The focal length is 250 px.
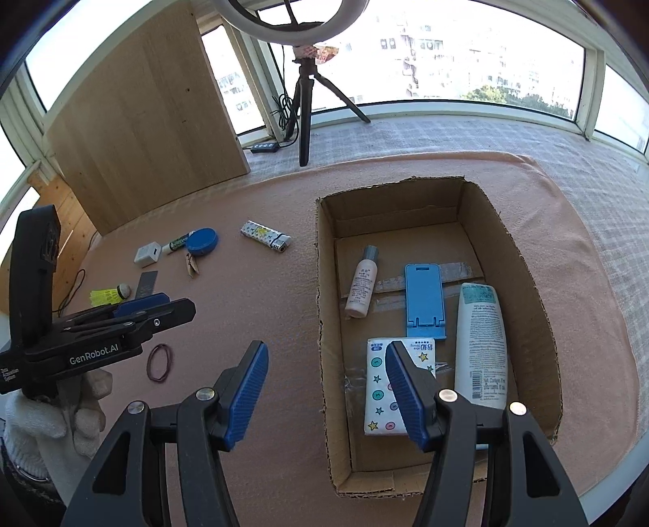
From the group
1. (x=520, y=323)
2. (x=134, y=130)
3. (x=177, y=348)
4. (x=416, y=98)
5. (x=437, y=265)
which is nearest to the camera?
(x=520, y=323)

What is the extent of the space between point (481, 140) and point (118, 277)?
779 mm

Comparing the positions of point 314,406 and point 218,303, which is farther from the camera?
point 218,303

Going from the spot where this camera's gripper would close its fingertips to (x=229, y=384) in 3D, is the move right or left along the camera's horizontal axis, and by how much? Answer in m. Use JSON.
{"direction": "left", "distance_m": 0.036}

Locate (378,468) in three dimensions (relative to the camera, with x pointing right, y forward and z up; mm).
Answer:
(44, 163, -154)

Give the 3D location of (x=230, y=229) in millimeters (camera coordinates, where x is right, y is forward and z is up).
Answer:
(-145, 358, 80)

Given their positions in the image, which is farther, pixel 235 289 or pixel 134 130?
pixel 134 130

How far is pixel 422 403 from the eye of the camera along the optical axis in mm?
71

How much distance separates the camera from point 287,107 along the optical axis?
1.326ft

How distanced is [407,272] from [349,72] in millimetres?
476

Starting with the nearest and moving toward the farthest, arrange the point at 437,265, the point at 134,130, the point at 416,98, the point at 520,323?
1. the point at 520,323
2. the point at 437,265
3. the point at 134,130
4. the point at 416,98

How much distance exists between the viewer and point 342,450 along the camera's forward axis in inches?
6.06

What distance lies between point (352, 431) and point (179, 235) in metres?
0.410

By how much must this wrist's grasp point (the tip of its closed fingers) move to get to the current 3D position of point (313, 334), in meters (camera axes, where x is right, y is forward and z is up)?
(-0.013, 0.115, -0.015)

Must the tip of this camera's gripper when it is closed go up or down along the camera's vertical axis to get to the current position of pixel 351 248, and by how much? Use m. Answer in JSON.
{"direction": "up", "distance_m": 0.074}

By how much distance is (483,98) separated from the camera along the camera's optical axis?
1.314 ft

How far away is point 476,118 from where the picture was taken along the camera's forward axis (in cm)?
40.9

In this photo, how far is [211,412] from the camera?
0.224 ft

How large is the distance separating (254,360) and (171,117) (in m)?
0.492

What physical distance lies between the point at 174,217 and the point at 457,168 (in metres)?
0.526

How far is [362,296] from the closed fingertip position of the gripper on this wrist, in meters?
0.103

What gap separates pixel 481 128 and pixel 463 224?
0.340 metres

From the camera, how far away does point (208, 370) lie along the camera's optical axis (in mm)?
247

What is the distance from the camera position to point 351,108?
41.4 cm

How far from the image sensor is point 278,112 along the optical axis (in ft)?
1.348

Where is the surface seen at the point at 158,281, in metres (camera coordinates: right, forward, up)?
(-0.270, 0.343, 0.000)
